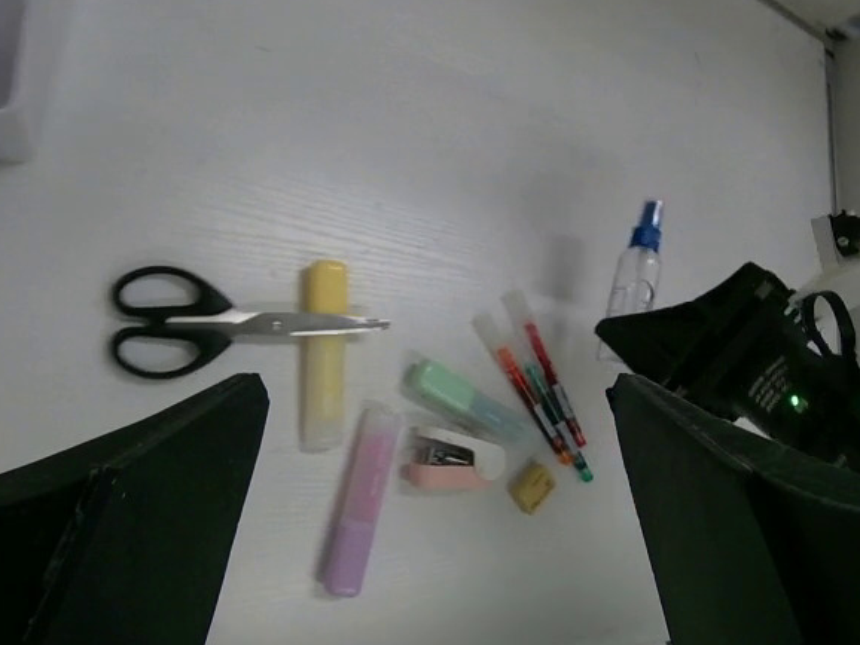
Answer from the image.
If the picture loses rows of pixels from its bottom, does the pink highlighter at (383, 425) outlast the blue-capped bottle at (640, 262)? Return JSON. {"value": "no"}
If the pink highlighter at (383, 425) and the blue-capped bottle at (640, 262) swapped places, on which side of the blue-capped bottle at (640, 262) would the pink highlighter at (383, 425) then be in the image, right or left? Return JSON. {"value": "right"}
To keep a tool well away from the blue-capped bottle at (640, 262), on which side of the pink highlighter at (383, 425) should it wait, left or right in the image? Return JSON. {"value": "left"}
